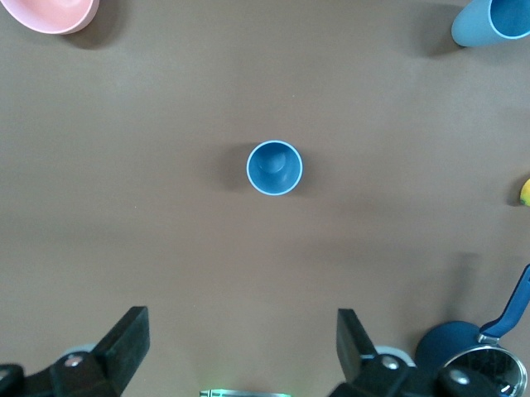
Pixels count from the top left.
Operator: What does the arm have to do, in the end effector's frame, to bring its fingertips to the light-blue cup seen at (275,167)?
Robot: Right 2.9 centimeters, up 7.0 centimeters, forward 40.1 centimeters
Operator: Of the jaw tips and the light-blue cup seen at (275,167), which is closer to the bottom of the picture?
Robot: The jaw tips
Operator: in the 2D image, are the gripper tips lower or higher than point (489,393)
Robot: Higher
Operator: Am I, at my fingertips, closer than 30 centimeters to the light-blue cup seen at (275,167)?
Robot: Nope
